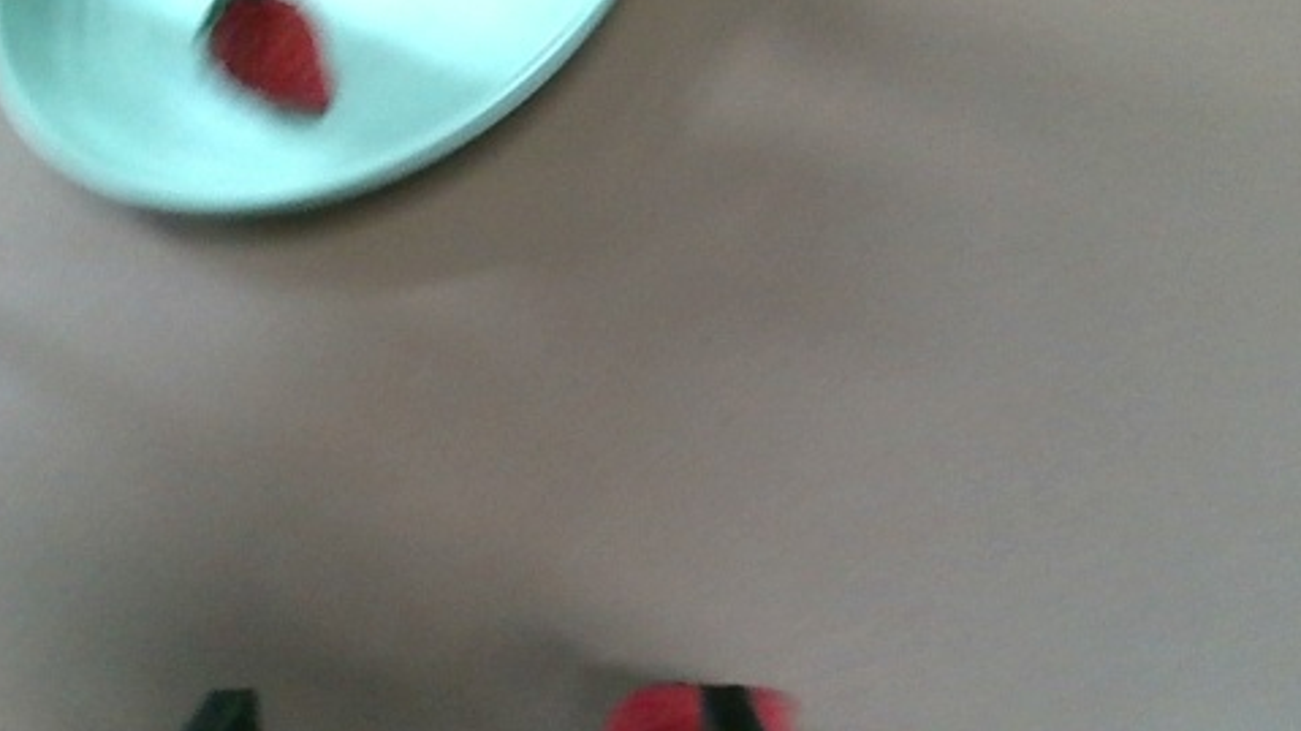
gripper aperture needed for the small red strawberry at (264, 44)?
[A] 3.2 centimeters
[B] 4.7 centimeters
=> [A] 3.2 centimeters
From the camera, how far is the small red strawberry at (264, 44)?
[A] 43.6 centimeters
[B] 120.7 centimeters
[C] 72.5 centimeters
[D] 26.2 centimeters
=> [D] 26.2 centimeters
